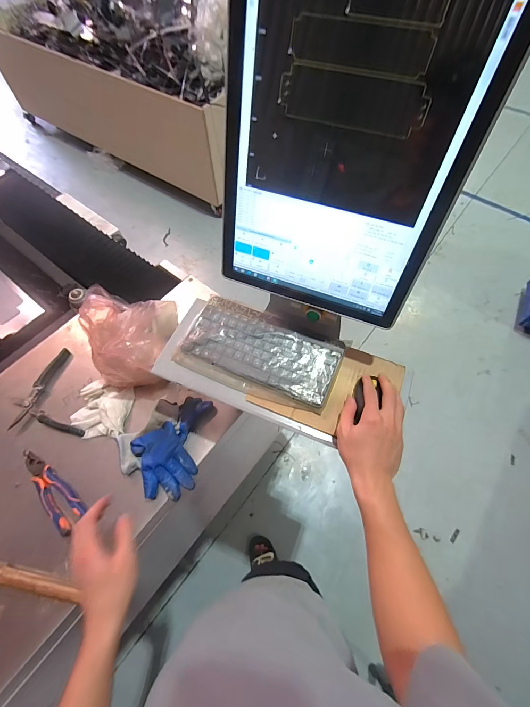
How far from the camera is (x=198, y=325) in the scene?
60.7 centimetres

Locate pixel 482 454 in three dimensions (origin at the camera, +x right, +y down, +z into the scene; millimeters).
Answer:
(944, 438, 1376)

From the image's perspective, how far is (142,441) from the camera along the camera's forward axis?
65.2 centimetres

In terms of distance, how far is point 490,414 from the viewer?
1.474m

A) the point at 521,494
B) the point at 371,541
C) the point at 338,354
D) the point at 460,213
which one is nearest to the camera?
the point at 371,541

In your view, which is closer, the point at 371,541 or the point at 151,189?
the point at 371,541

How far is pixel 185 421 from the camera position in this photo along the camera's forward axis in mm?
661

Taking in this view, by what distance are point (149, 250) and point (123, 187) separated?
65.2 cm

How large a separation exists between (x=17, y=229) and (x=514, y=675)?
7.125ft

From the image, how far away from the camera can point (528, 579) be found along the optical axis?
1.197m

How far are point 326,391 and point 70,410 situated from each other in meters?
0.566

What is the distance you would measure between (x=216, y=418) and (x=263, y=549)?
0.850 m

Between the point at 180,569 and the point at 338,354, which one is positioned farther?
the point at 180,569

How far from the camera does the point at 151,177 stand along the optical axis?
2216mm

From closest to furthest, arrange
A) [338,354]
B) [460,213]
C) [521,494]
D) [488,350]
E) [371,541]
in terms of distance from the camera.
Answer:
[371,541] < [338,354] < [521,494] < [488,350] < [460,213]

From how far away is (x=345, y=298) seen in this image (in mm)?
515

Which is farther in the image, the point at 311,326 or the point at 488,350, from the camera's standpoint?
the point at 488,350

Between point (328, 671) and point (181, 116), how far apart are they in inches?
98.32

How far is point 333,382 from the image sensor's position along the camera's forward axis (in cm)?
55.8

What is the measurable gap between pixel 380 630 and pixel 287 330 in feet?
1.472

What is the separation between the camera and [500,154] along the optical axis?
2.101 metres

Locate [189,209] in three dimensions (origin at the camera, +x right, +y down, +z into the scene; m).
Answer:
(-0.515, -0.984, 2.165)

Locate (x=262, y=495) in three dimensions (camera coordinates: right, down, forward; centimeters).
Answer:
(-1.0, 62.2, 138.9)
